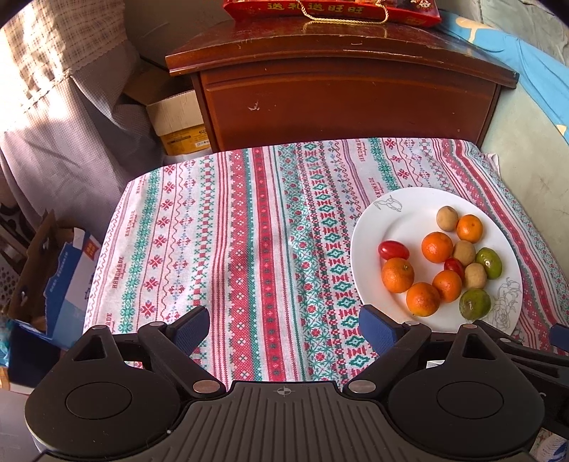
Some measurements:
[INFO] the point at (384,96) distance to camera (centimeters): 29.3
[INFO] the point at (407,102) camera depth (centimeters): 29.8
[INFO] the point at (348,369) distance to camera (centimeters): 19.7
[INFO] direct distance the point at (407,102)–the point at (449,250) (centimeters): 21.4
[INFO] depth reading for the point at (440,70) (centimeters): 24.7
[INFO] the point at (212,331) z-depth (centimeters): 22.3
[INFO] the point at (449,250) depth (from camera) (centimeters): 22.4
